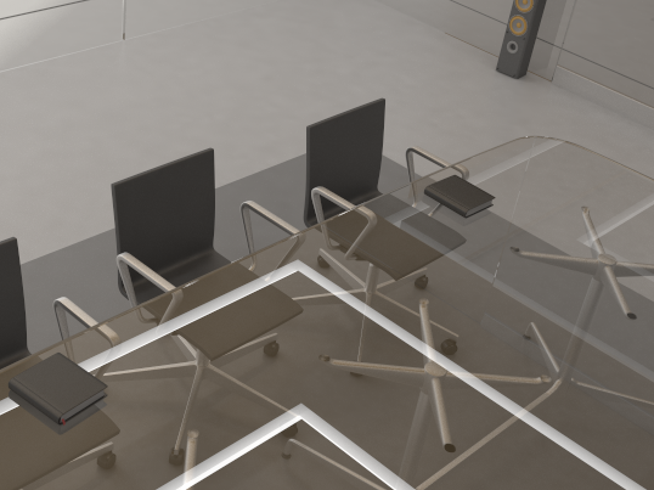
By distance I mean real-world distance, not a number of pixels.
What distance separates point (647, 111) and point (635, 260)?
282 centimetres

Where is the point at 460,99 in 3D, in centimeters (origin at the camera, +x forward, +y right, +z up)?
(613, 74, 82)

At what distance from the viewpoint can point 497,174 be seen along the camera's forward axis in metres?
3.90

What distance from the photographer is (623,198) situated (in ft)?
12.7

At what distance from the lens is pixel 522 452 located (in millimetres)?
2695

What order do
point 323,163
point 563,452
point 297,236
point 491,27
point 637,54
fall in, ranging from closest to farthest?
point 563,452, point 297,236, point 323,163, point 637,54, point 491,27

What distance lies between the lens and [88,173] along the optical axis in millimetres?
4896

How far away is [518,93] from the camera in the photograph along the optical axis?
631cm

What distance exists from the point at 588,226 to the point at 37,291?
2059 millimetres

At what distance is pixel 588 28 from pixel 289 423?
4.23 metres

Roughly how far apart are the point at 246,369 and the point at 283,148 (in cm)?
267

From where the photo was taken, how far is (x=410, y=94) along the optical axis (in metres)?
6.09

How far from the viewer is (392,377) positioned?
2.86 meters

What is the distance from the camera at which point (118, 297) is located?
164 inches

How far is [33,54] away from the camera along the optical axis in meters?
5.72

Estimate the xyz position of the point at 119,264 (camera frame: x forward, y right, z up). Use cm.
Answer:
(331, -64, -6)

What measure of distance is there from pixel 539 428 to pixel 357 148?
160 cm

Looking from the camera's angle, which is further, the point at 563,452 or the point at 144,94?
the point at 144,94

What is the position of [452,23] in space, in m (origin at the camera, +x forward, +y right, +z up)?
(6.86, 0.78, 1.38)

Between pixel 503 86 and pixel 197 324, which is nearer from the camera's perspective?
pixel 197 324

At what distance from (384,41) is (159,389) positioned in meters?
4.36

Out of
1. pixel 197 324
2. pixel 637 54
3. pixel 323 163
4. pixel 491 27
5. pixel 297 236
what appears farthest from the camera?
pixel 491 27

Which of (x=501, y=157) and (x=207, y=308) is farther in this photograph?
(x=501, y=157)
